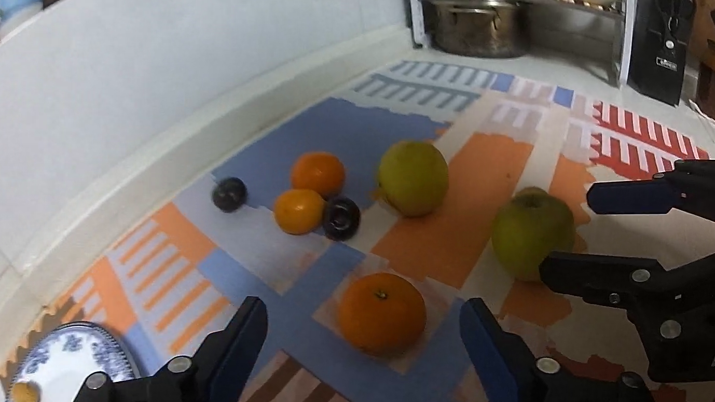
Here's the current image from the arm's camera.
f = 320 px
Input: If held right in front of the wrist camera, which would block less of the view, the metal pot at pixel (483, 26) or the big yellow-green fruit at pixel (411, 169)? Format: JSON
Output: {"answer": "the big yellow-green fruit"}
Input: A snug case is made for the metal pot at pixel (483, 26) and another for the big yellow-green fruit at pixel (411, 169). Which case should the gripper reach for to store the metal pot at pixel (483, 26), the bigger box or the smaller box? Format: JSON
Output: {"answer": "the bigger box"}
